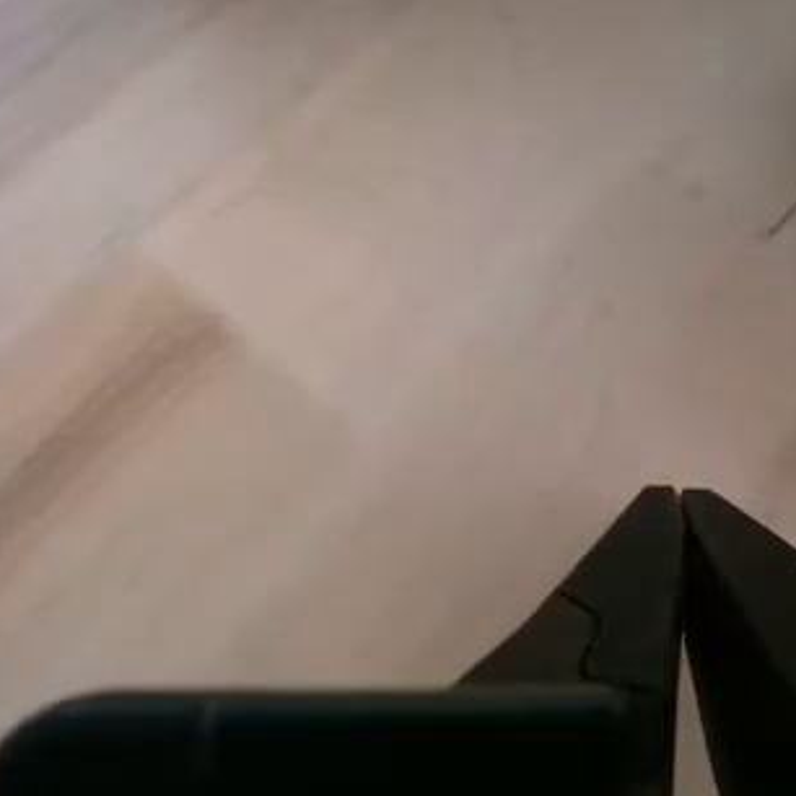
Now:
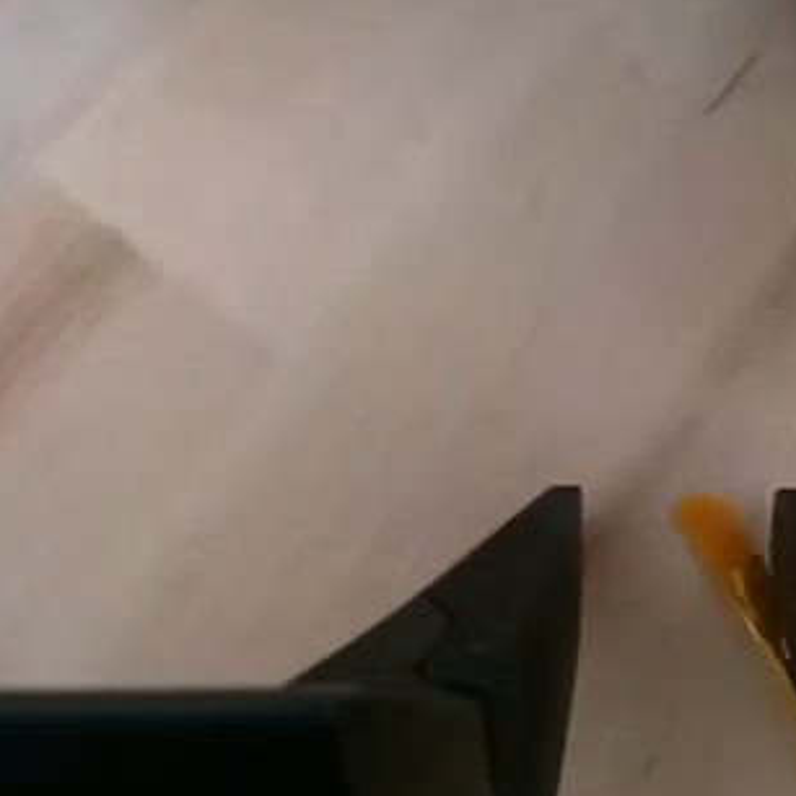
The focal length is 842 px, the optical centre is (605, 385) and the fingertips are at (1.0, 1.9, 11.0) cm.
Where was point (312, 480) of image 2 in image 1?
[386, 558]
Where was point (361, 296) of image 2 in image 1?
[438, 386]
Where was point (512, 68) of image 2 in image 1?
[584, 184]
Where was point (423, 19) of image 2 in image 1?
[506, 133]
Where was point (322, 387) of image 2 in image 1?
[398, 470]
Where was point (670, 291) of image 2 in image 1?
[730, 399]
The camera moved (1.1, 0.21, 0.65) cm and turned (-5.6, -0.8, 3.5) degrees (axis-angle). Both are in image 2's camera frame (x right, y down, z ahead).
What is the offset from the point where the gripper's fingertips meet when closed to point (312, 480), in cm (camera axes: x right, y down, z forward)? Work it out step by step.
Match in image 1: (386, 558)
Lens distortion: small
Corrected for the turn = (386, 558) rotated by (5.6, 0.8, -3.5) degrees = (410, 486)
Shift in x = 410 - 312 = 98 px
Pixels from centre = 410 - 605 = -195 px
Depth = (focal length * move right - pixels from centre * move ahead) / shift = (842 * 1.1 - (-195) * 0.65) / 98 = (926.2 - (-126.75)) / 98 = 1052.95 / 98 = 10.7 cm
Right of the camera = (x - centre x) * depth / focal length = (312 - 605) * 10.7 / 842 = -3.7 cm
Down from the camera = (y - centre y) * depth / focal length = (480 - 385) * 10.7 / 842 = 1.2 cm
Offset = (right, down, depth) - fingertips = (-3.7, 1.2, 10.7) - (1.0, 1.9, 11.0) = (-4.7, -0.7, -0.3) cm
Between the fingers? maybe
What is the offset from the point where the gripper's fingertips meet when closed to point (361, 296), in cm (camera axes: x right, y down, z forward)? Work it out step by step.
Match in image 1: (438, 386)
Lens distortion: small
Corrected for the turn = (438, 386) rotated by (5.6, 0.8, -3.5) degrees = (447, 313)
Shift in x = 447 - 361 = 86 px
Pixels from centre = 447 - 605 = -158 px
Depth = (focal length * move right - pixels from centre * move ahead) / shift = (842 * 1.1 - (-158) * 0.65) / 86 = (926.2 - (-102.7)) / 86 = 1028.9 / 86 = 12.0 cm
Right of the camera = (x - centre x) * depth / focal length = (361 - 605) * 12.0 / 842 = -3.5 cm
Down from the camera = (y - centre y) * depth / focal length = (296 - 385) * 12.0 / 842 = -1.3 cm
Offset = (right, down, depth) - fingertips = (-3.5, -1.3, 12.0) - (1.0, 1.9, 11.0) = (-4.5, -3.2, 1.0) cm
Between the fingers? no
